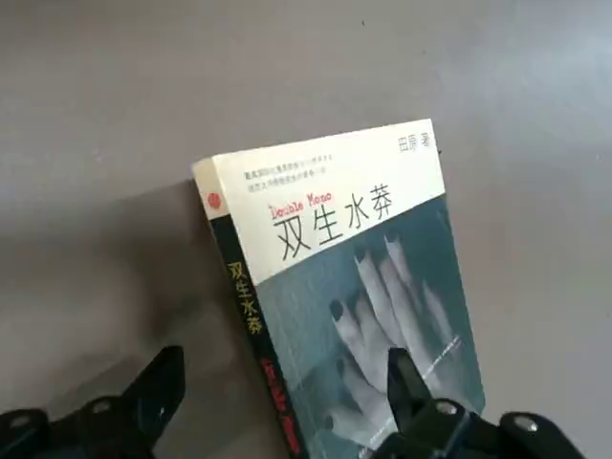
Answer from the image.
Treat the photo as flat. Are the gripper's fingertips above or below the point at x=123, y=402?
above
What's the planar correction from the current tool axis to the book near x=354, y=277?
30 mm to the right; 26 mm up
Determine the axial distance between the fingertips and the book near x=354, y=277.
~29 mm
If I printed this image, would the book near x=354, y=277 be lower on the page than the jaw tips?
no
